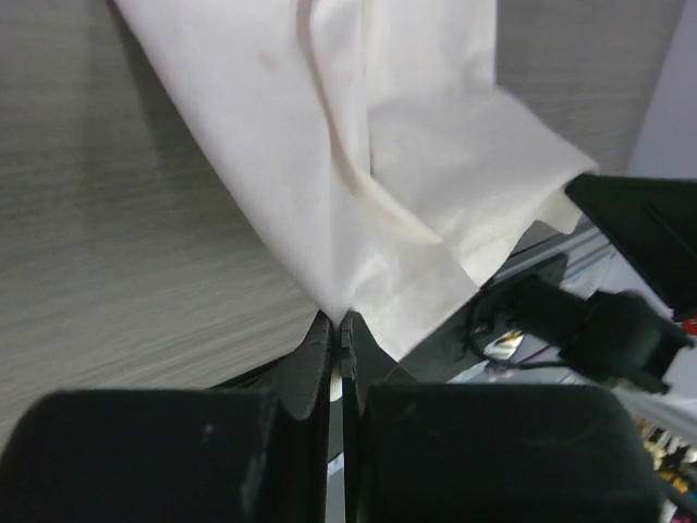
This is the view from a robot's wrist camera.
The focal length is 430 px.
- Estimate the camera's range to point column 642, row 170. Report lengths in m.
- ~0.622 meters
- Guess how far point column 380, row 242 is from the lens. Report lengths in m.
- ~0.193 meters
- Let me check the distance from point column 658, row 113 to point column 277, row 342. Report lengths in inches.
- ~23.9 inches
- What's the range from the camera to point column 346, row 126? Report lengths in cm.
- ~21.3 centimeters
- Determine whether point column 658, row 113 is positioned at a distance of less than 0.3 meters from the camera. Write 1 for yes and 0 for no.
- 0
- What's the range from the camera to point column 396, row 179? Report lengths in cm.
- ~23.4 centimeters
